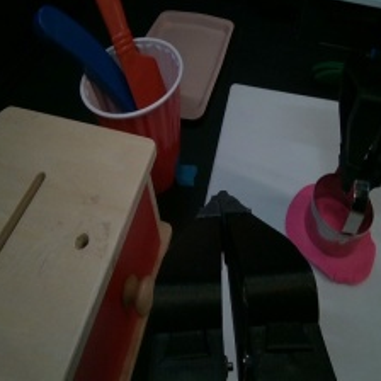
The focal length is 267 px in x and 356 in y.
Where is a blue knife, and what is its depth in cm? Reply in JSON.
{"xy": [75, 39], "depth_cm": 23.5}
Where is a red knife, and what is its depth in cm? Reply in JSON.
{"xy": [106, 6], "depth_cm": 25.2}
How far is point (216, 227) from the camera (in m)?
0.106
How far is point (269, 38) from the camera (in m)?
0.476
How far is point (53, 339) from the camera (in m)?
0.140
